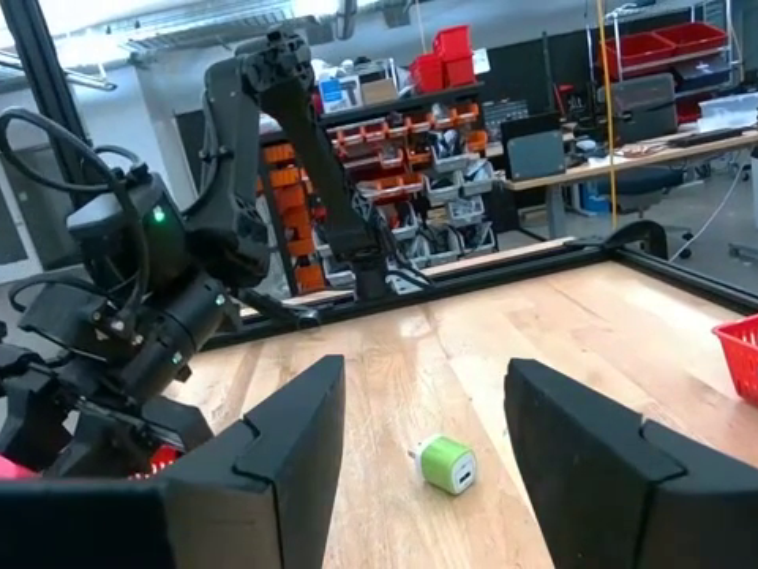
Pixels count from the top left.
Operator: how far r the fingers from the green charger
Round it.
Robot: About 27 cm.
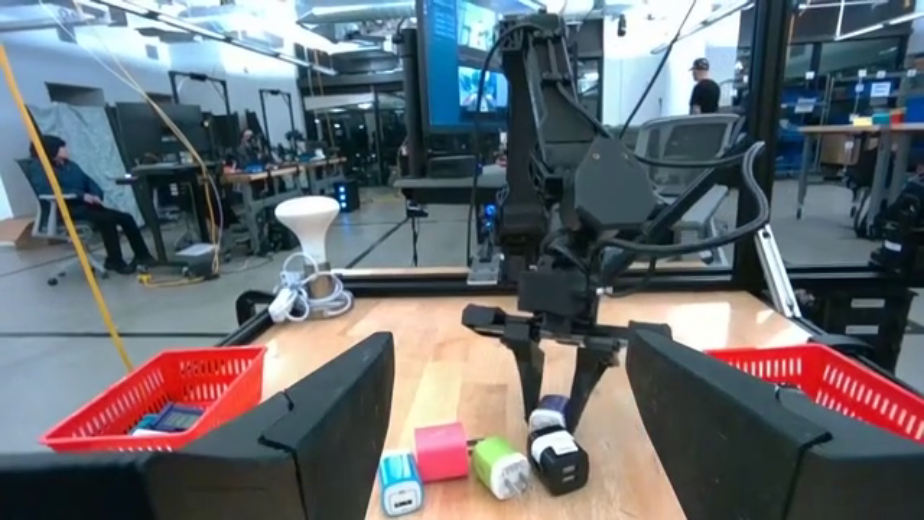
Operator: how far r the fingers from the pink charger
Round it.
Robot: About 29 cm.
